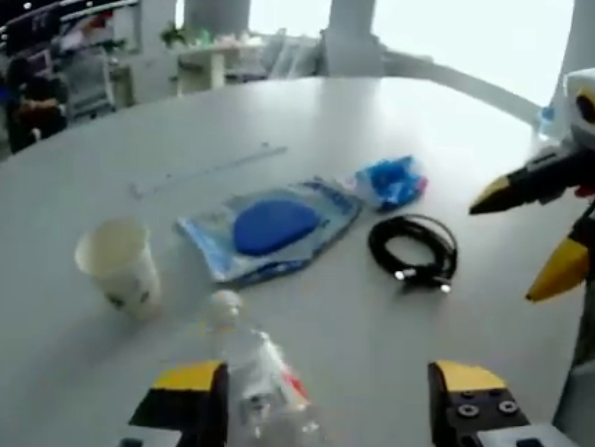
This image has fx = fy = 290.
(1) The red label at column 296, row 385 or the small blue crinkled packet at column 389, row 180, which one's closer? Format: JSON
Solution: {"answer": "red label"}
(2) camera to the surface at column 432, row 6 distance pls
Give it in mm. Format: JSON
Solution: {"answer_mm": 1799}
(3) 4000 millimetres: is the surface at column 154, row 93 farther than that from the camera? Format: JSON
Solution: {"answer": false}
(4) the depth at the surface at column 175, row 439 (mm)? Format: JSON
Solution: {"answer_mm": 58}
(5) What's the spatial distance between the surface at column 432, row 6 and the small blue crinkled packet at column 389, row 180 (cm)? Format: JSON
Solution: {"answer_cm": 246.6}
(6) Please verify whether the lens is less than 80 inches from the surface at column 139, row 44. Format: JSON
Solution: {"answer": false}
